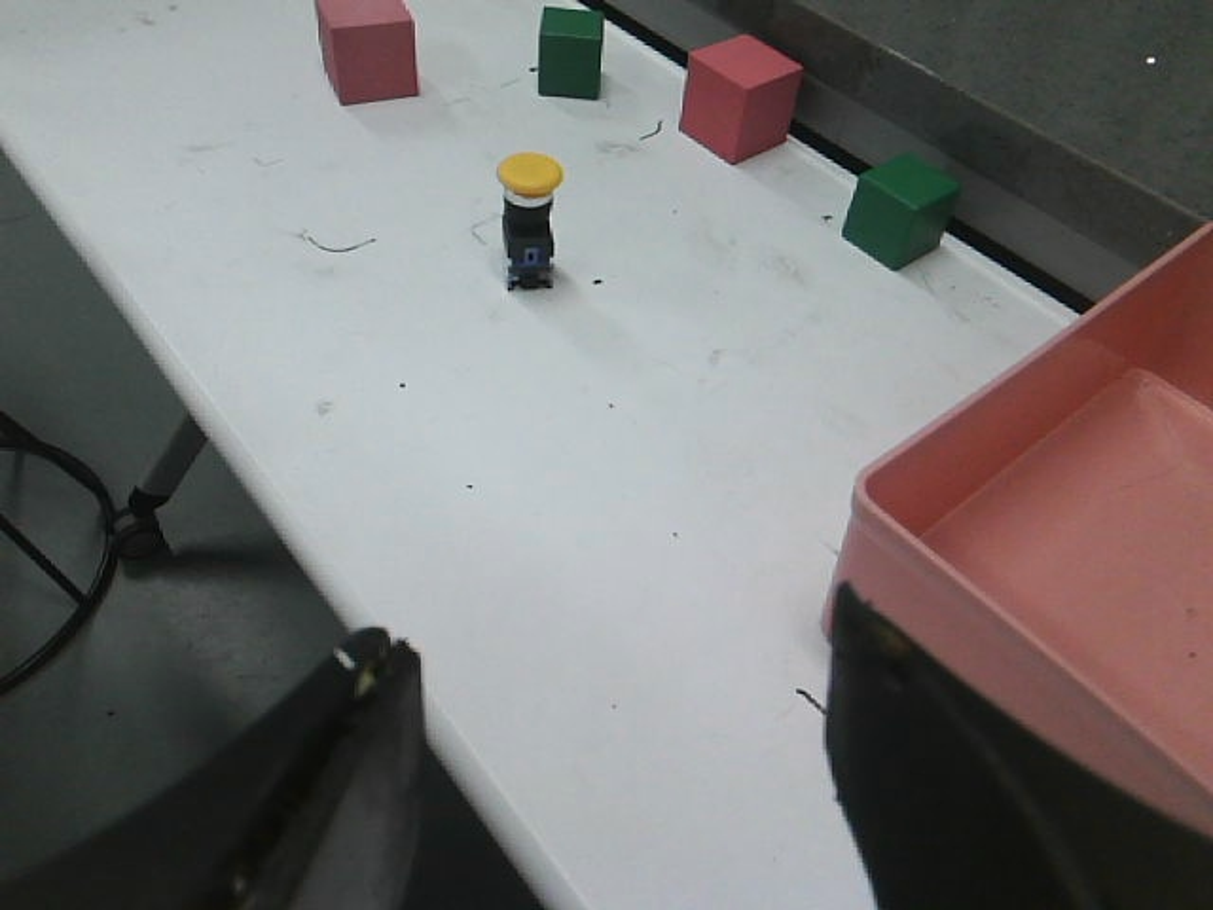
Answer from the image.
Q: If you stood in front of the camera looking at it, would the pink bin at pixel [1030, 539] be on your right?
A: no
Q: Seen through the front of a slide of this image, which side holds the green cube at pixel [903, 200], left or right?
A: right
